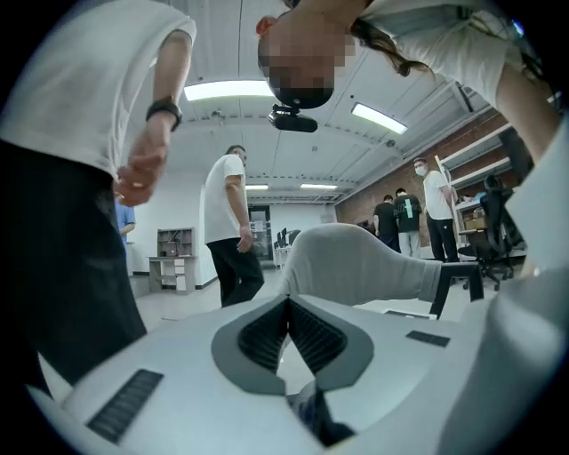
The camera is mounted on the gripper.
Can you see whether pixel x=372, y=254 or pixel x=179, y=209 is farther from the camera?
Pixel x=179, y=209.
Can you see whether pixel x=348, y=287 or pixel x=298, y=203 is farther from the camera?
Pixel x=298, y=203.
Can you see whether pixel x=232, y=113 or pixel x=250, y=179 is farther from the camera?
Pixel x=250, y=179.
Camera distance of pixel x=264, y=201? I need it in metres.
4.76 m.
